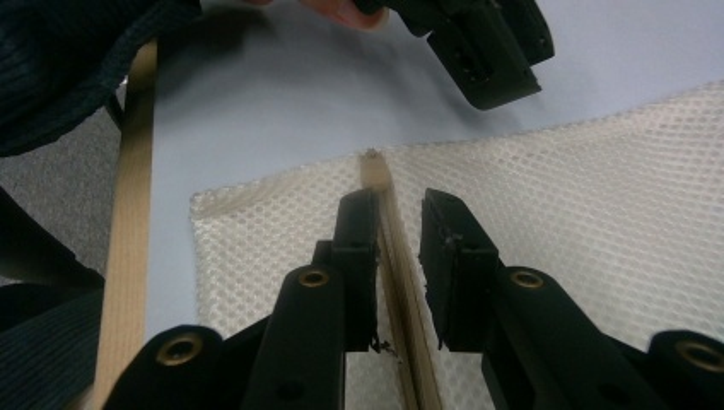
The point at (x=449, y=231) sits 7.7 cm from the camera.
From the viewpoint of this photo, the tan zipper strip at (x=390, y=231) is 13.1 cm away.
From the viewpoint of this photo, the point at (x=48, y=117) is 15.5 cm away.
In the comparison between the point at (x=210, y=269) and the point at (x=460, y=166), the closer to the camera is the point at (x=210, y=269).
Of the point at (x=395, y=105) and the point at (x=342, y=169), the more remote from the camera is the point at (x=395, y=105).
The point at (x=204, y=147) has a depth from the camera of 17.1 cm.
